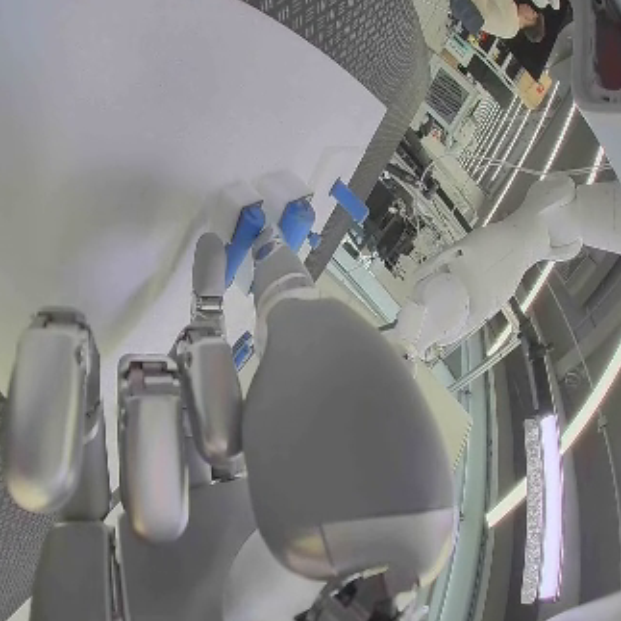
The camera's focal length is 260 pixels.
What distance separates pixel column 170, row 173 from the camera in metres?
0.079
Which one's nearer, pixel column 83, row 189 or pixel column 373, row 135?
pixel column 83, row 189
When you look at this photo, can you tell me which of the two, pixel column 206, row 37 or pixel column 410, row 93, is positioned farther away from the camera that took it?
pixel column 410, row 93
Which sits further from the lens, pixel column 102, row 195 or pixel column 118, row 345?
pixel column 118, row 345
